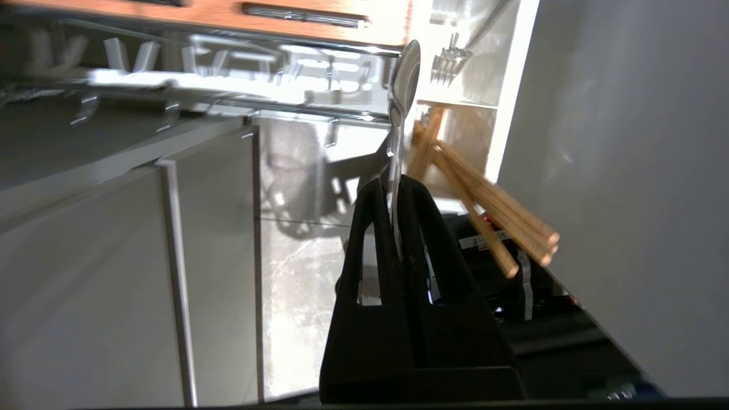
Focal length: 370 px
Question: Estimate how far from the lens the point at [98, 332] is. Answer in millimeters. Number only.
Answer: 330

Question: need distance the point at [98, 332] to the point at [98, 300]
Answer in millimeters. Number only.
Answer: 29

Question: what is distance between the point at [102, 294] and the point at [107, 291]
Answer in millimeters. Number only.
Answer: 6

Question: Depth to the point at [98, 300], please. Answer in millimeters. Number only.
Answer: 328

